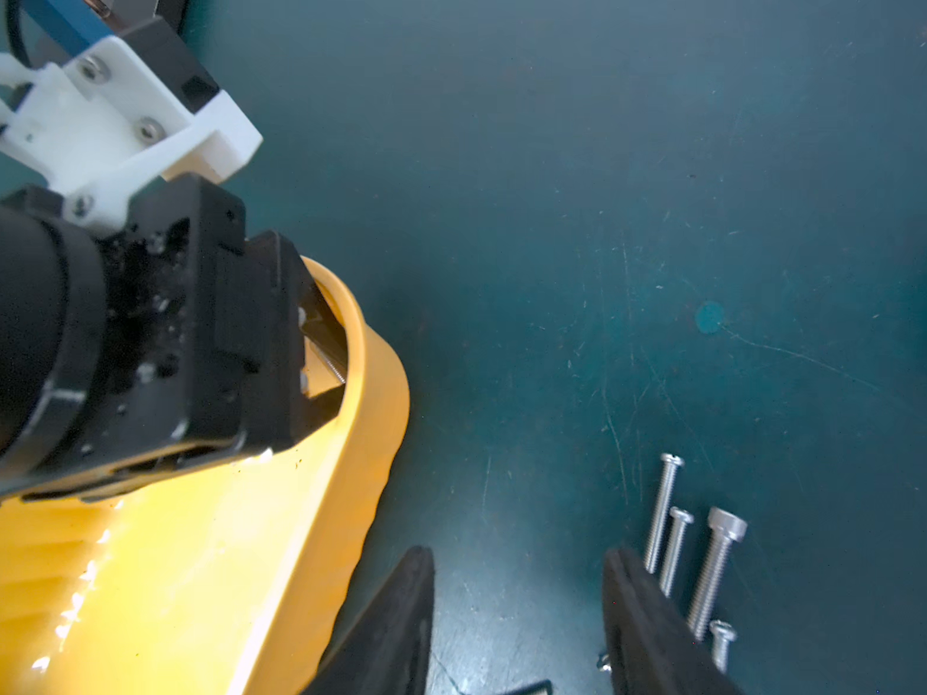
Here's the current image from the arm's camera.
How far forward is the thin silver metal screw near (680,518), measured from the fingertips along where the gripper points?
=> 5.4 centimetres
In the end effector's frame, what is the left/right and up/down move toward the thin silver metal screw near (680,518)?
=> 7.2 centimetres right, 4.1 centimetres down
